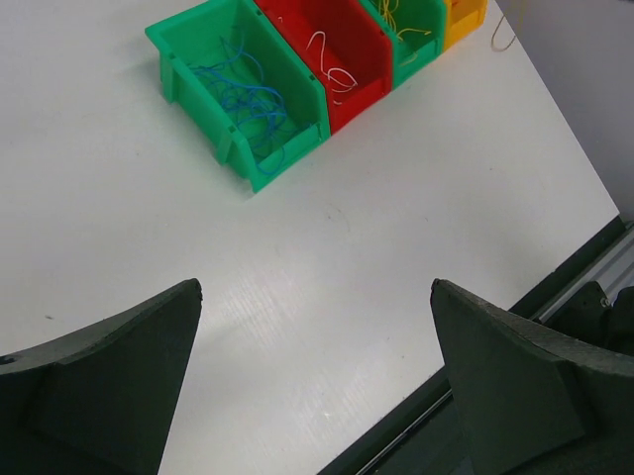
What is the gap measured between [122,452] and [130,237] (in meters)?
0.34

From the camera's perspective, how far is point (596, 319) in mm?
520

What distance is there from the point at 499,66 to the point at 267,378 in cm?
61.4

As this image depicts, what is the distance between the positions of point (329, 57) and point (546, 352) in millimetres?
512

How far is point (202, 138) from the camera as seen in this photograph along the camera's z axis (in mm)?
439

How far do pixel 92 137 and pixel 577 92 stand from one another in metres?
0.77

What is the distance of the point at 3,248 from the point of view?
0.35 metres

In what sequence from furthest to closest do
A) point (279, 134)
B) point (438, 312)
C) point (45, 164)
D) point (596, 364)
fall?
point (279, 134)
point (45, 164)
point (438, 312)
point (596, 364)

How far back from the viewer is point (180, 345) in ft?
0.42

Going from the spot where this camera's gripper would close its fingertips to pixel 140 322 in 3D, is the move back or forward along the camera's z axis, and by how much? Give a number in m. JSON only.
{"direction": "back", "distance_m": 0.050}

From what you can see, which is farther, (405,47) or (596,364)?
(405,47)

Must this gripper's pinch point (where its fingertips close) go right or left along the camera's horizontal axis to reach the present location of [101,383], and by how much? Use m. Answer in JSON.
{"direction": "left", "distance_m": 0.045}

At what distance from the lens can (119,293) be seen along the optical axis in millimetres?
376

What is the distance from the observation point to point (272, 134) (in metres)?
0.47

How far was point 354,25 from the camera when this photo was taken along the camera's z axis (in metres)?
0.47

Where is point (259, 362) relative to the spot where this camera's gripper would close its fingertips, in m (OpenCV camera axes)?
(-0.062, 0.108, 0.259)

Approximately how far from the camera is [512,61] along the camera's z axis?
26.07 inches

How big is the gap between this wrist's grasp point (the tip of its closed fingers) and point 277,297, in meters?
0.29

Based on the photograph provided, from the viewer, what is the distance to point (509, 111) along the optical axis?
24.86 inches

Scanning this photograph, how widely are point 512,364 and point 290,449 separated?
374 mm

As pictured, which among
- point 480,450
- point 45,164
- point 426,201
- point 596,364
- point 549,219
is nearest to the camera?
point 596,364

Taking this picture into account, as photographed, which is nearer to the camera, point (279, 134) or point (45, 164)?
point (45, 164)

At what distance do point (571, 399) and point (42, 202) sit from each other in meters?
0.44

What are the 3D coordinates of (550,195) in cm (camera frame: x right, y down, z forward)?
(37.2, -7.8, 62.2)

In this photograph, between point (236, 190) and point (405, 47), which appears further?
point (405, 47)

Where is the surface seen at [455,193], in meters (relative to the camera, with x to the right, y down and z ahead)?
(0.193, -0.072, 0.552)

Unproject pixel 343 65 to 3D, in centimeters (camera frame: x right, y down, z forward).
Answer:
(3.1, -23.8, 51.7)
